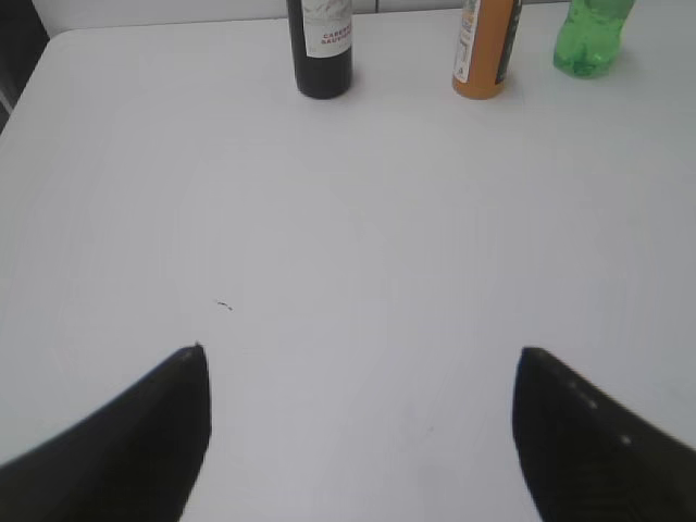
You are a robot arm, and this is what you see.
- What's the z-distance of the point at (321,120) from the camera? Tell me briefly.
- Around 49.7 cm.
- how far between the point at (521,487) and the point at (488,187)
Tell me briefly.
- I'd say 23.6 cm.
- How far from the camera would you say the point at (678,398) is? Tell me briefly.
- The depth is 33.0 cm.
